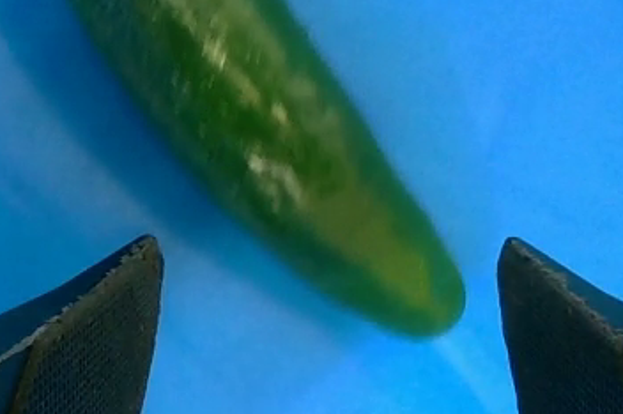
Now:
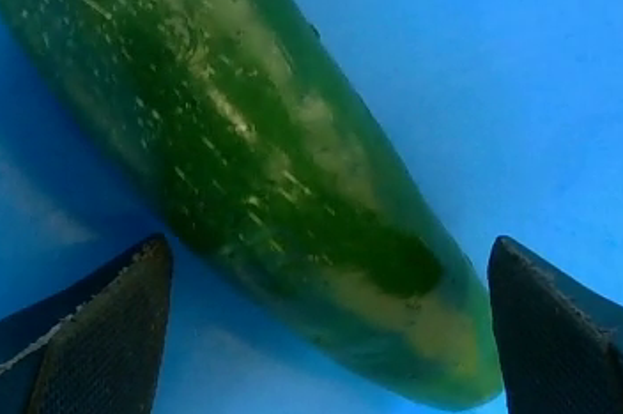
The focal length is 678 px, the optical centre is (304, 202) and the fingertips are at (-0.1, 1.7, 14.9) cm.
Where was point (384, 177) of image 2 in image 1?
[354, 138]
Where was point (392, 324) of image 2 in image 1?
[360, 259]
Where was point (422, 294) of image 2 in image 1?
[384, 235]
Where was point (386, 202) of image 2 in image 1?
[355, 157]
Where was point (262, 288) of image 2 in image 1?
[261, 222]
